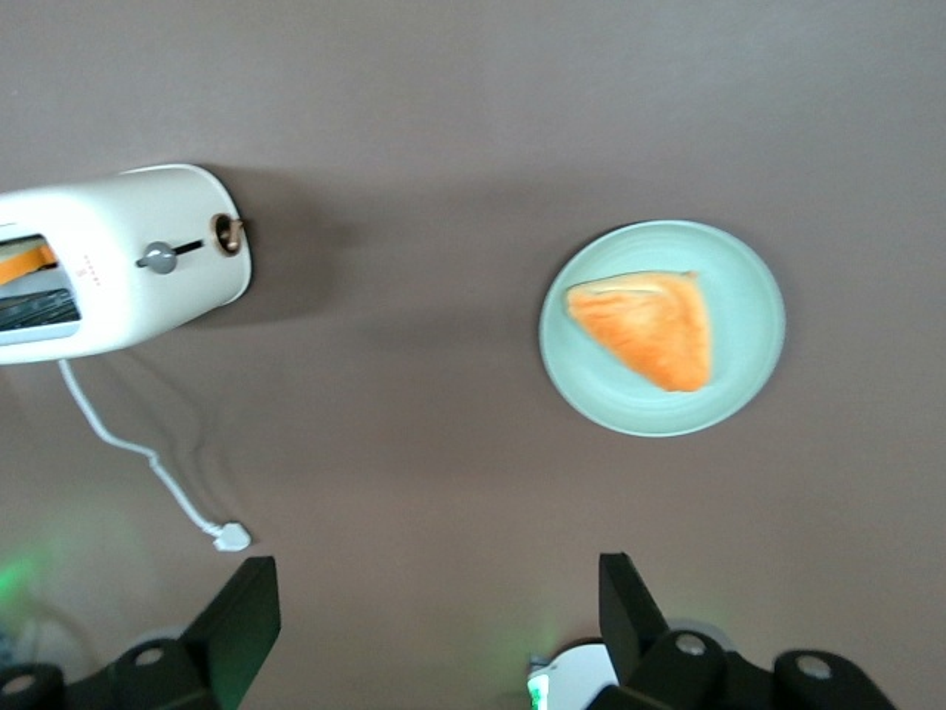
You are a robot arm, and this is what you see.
L/R of the pale green plate at (591, 400) w.r.t. gripper ... right
lateral and vertical TCP move to the toaster button at (155, 258) ... 22.9 cm left, 9.1 cm up
remaining fingertip advance to the toaster button at (155, 258) ... 27.2 cm
